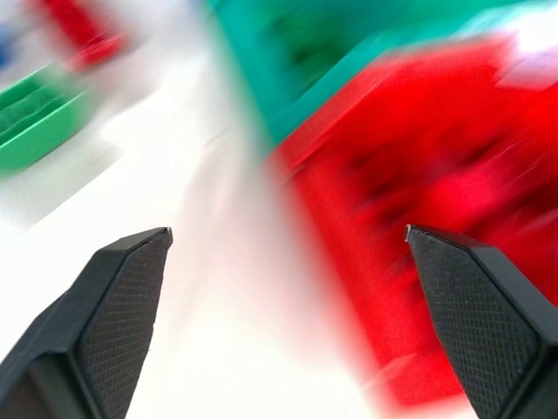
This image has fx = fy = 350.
So how much further back is the spot at pixel (527, 168) than the spot at pixel (534, 299), then? In millimetres, please. Roughly is fine. Write numbers in words. Answer: One hundred eleven millimetres.
How far off is the spot at pixel (446, 240) from whoever took this picture? In millimetres, please. Roughly is fine. Write numbers in words. Answer: Eighty-four millimetres.
How much distance separates the camera from the spot at pixel (145, 352)? In millimetres, please. Roughly is fine. Write numbers in words. Answer: Eighty millimetres.
What distance is the spot at pixel (162, 114) from the camera at? In millimetres, please. Roughly is fine. Write numbers in words. Answer: Two hundred twenty-seven millimetres.
